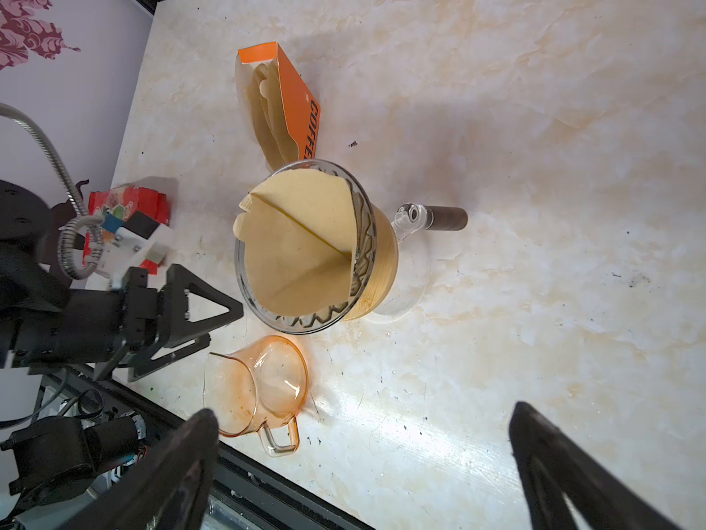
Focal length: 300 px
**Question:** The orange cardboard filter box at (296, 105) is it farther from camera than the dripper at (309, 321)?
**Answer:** Yes.

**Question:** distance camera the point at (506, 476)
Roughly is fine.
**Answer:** 289 mm.

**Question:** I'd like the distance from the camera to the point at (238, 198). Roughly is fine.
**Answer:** 470 mm.

